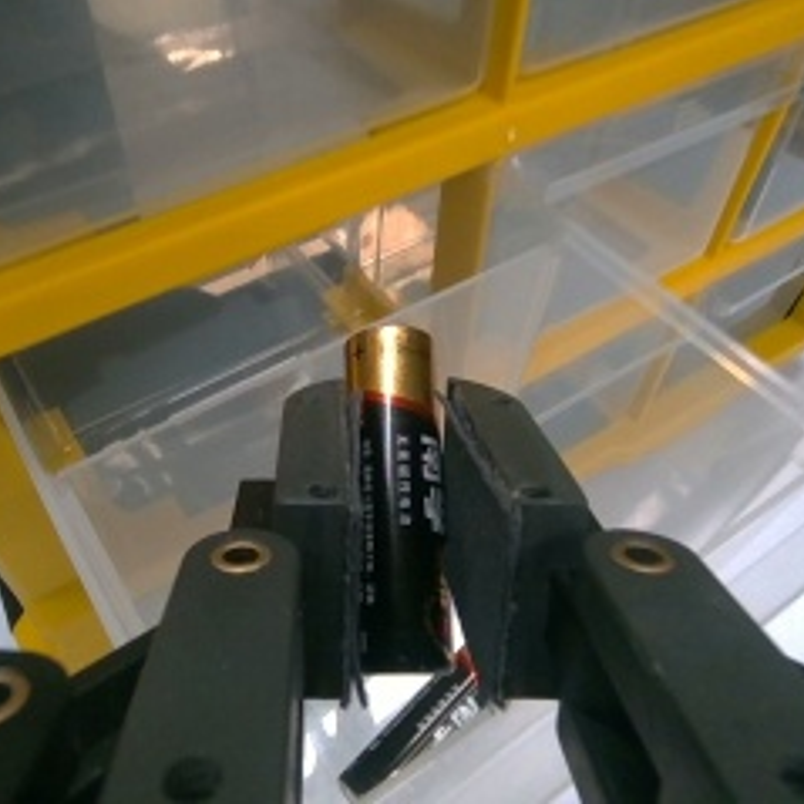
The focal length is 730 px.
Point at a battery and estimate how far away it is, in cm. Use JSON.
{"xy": [405, 627], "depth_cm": 8.5}
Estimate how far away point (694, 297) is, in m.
0.279
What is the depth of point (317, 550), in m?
0.077
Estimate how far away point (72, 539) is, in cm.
8.9
